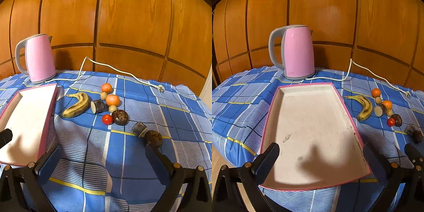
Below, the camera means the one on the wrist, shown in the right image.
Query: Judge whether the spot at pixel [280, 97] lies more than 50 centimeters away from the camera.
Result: No.
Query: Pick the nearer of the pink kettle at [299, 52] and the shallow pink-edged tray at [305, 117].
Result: The shallow pink-edged tray.
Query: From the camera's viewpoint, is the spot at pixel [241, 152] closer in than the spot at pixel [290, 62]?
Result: Yes.
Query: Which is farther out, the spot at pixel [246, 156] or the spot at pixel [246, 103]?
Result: The spot at pixel [246, 103].
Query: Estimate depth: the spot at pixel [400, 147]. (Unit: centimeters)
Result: Roughly 17.7 centimeters.
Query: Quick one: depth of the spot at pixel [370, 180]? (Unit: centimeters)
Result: Roughly 12.8 centimeters.
